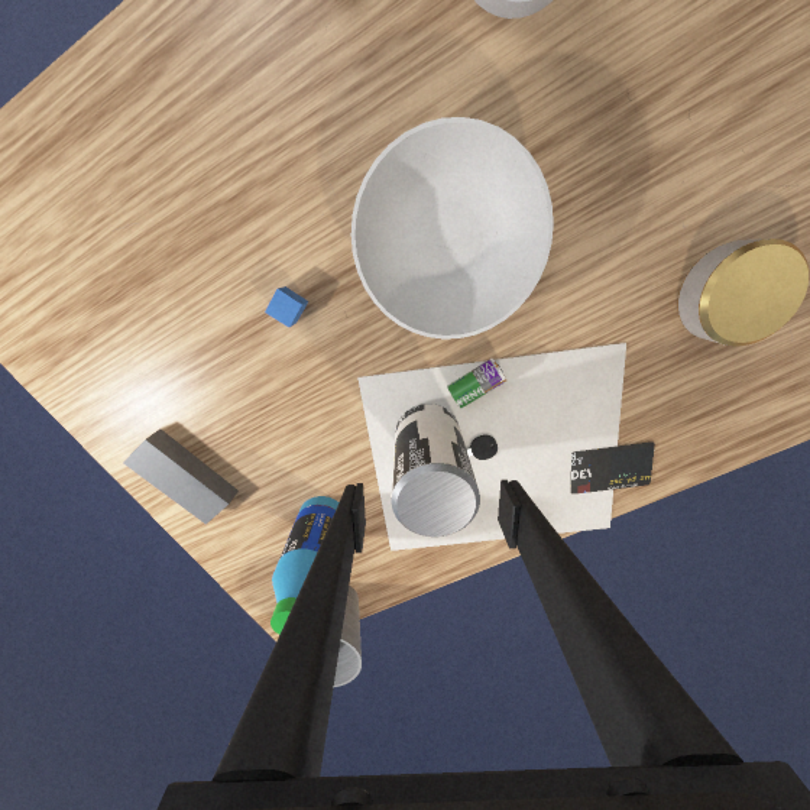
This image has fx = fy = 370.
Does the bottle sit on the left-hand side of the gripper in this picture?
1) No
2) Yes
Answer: 2)
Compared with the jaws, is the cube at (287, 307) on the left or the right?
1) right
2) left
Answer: 2)
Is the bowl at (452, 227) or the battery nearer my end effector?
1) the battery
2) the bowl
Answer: 1)
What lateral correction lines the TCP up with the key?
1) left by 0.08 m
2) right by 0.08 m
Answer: 2)
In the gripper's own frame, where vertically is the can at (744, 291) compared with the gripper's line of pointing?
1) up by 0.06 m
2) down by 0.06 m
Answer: 1)
